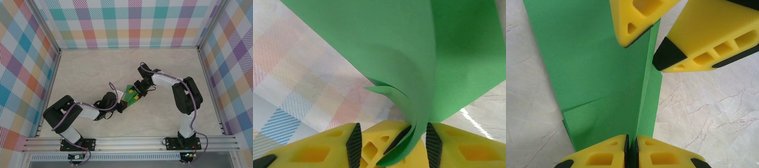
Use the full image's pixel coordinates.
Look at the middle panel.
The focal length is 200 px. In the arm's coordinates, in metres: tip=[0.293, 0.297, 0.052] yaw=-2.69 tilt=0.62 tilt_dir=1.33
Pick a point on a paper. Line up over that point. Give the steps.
Paper: at (383, 11)
Spot straight below the gripper: (420, 68)
Error right in the picture: about -0.022 m
Error up in the picture: about 0.034 m
Picture right, in the arm's axes = (cos(yaw), sin(yaw)) = (cos(-2.69), sin(-2.69)) = (-0.900, -0.436)
Picture up, in the arm's axes = (-sin(yaw), cos(yaw)) = (0.436, -0.900)
Move = error right * picture right + error up * picture up = -0.022 * (-0.900, -0.436) + 0.034 * (0.436, -0.900) = (0.035, -0.021) m
Target = tip + move = (0.293, 0.297) + (0.035, -0.021) = (0.328, 0.276) m
Distance to move = sqrt(0.035^2 + (-0.021)^2) = 0.041 m
Lined up to begin with (within 0.02 m)? 0.041 >= 0.02, so no
